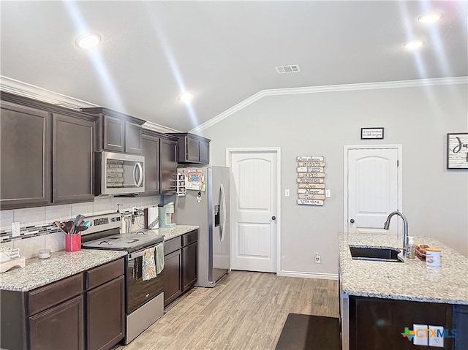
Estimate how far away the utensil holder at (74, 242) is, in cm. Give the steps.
Edge pixels: (73, 233), (73, 252)
Physical size ≈ 16.2 cm
Size in pixels = 252 − 233 = 19 px
Focal length ≈ 360 px
Distance = focal length × physical size ÷ size in pixels = 360 × 16.2 ÷ 19 = 306.9 cm
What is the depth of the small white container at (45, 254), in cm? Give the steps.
Edge pixels: (38, 254), (51, 254)
Physical size ≈ 10.9 cm
Size in pixels = 51 − 38 = 13 px
Distance = focal length × physical size ÷ size in pixels = 360 × 10.9 ÷ 13 = 301.8 cm
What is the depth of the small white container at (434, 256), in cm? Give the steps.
Edge pixels: (433, 247), (433, 267)
Physical size ≈ 14.1 cm
Size in pixels = 267 − 247 = 20 px
Distance = focal length × physical size ÷ size in pixels = 360 × 14.1 ÷ 20 = 253.8 cm
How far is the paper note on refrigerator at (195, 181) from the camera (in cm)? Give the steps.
Edge pixels: (194, 170), (194, 190)
Physical size ≈ 27.0 cm
Size in pixels = 190 − 170 = 20 px
Distance = focal length × physical size ÷ size in pixels = 360 × 27.0 ÷ 20 = 486.0 cm
